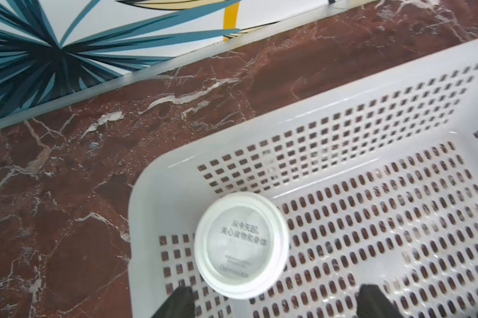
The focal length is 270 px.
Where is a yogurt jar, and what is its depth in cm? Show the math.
Location: (242, 231)
Edge pixels: (194, 245), (288, 245)
Apparent size = 288 - 194 = 94 px
True size ≈ 6.9 cm
Distance = focal length × true size / apparent size = 270 × 6.9 / 94 = 19.8 cm
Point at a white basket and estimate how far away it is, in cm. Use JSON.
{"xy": [459, 180], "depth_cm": 27.6}
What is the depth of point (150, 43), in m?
0.348
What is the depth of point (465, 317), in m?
0.238
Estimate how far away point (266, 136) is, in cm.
20.5
